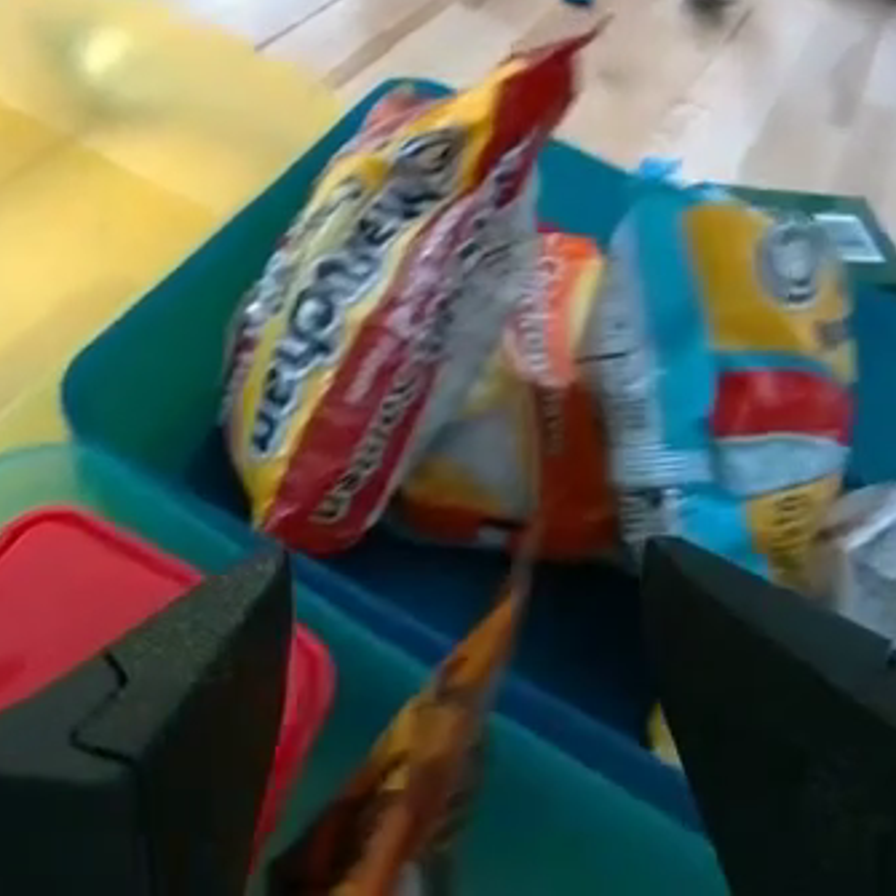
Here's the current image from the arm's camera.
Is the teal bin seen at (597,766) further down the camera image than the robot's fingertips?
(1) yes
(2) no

(1)

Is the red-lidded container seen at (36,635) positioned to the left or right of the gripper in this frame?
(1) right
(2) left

(2)

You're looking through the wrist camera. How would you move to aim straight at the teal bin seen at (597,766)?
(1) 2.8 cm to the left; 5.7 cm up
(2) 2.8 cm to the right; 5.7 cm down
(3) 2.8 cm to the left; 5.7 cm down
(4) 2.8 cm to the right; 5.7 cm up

(2)

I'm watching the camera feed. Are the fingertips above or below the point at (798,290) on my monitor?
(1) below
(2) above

(1)

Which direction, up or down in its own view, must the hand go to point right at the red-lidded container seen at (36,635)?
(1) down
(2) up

(1)

